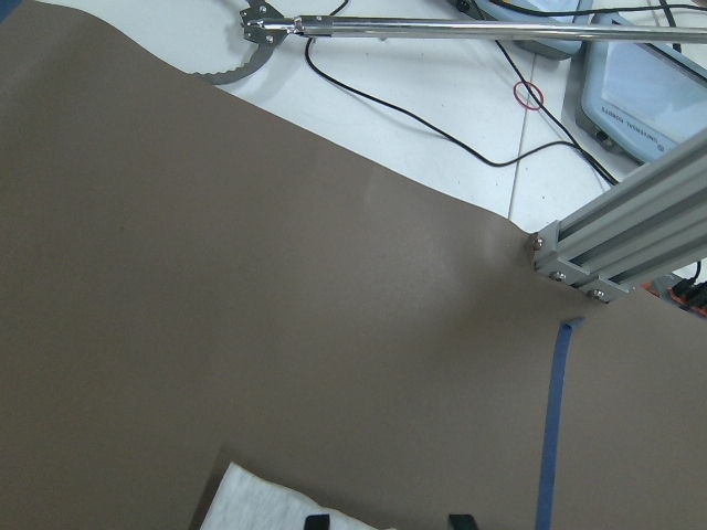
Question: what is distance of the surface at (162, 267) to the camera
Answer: Approximately 27 centimetres.

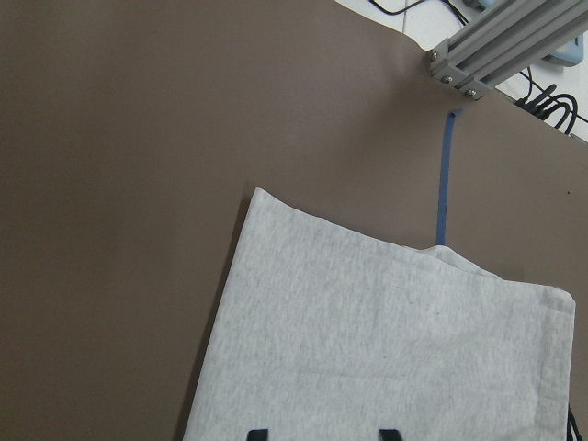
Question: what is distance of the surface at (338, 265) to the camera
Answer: Approximately 33 centimetres.

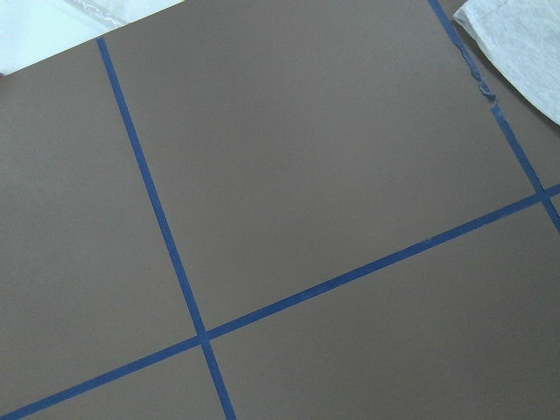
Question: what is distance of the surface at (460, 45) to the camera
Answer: Approximately 49 centimetres.

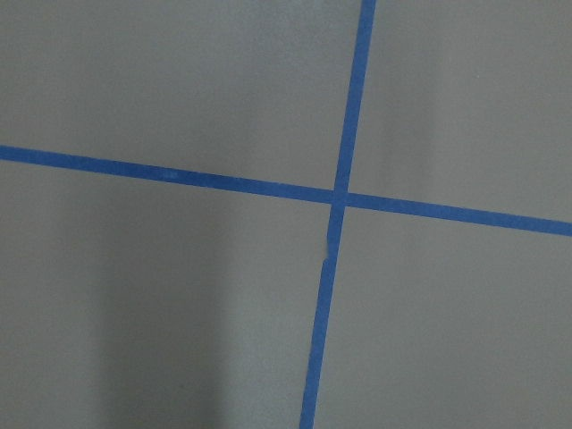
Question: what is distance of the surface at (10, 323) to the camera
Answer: Approximately 29 centimetres.

